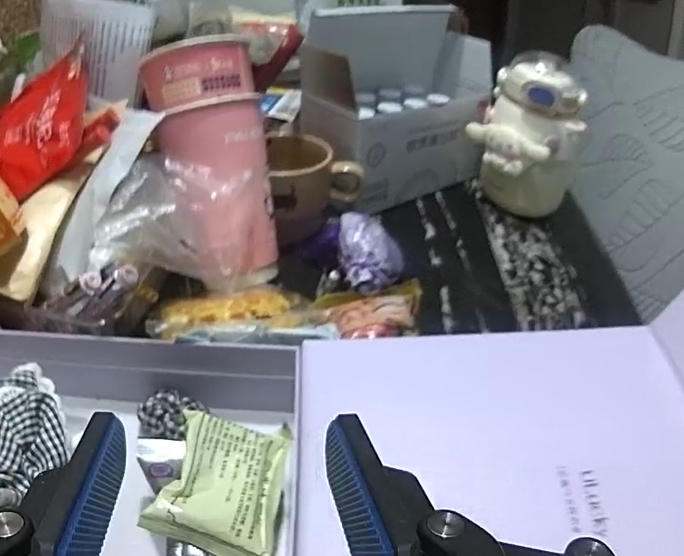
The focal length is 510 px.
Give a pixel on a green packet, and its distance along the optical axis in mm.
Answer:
(224,483), 199 mm

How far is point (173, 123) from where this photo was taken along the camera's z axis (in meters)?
0.31

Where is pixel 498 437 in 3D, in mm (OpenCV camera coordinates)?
(76, 72, 224)

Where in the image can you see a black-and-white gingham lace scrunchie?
[13,437]

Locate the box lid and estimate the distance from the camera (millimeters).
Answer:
[527,471], 209 millimeters

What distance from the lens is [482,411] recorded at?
0.24 metres

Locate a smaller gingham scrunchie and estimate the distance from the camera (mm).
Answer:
(166,408), 266 mm

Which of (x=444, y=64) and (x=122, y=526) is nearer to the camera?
(x=122, y=526)

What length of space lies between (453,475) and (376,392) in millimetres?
58

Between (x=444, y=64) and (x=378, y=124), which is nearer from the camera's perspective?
(x=378, y=124)

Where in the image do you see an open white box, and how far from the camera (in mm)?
[121,348], 267 mm

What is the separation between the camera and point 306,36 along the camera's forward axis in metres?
0.42

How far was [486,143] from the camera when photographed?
0.49 m

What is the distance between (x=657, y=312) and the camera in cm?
41.6

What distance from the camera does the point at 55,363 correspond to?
0.882 feet

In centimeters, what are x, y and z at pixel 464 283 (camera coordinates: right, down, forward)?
(10.5, 0.5, 42.6)

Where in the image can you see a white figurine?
(527,139)

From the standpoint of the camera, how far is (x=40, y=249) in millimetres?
297

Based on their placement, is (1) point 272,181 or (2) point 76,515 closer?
(2) point 76,515

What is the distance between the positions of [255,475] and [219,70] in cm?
25.5

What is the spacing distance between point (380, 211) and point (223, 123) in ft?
0.72

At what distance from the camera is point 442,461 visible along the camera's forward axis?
0.21 meters

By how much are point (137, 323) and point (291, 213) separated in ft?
0.53
